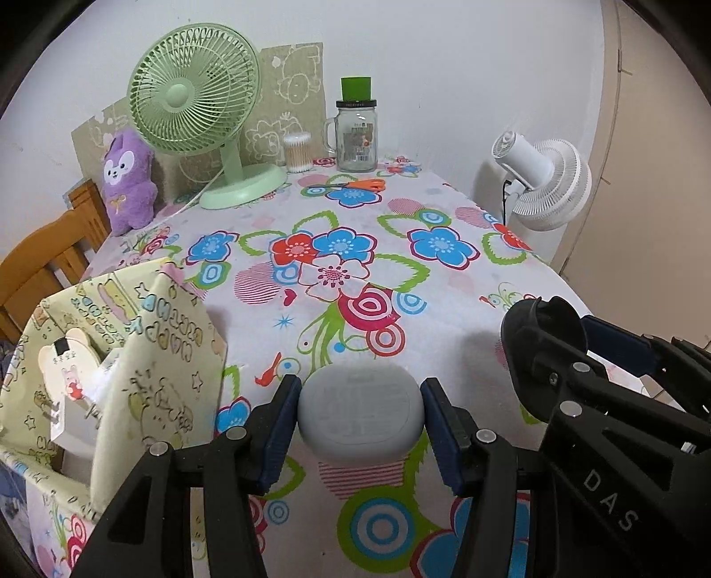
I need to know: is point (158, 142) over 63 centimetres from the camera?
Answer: no
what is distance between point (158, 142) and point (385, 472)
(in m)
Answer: 0.485 metres
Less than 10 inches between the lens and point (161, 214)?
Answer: no
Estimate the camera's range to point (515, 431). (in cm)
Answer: 15.3 centimetres
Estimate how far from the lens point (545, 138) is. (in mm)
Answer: 624 millimetres
